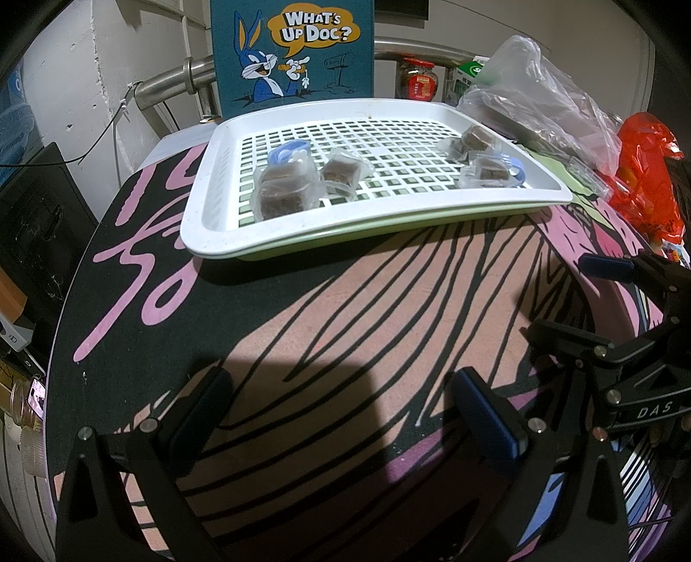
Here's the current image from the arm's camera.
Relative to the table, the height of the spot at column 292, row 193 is 3.8 cm.
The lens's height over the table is 11.5 cm.
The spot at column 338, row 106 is 3.0 cm above the table.
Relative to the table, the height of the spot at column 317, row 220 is 3.6 cm.
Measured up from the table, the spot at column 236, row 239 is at 3.5 cm.
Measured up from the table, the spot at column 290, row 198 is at 3.7 cm.
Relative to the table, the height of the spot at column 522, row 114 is 5.5 cm.
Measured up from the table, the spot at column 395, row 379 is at 0.0 cm.
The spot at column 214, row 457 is 0.0 cm above the table.
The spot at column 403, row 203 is 3.7 cm above the table.
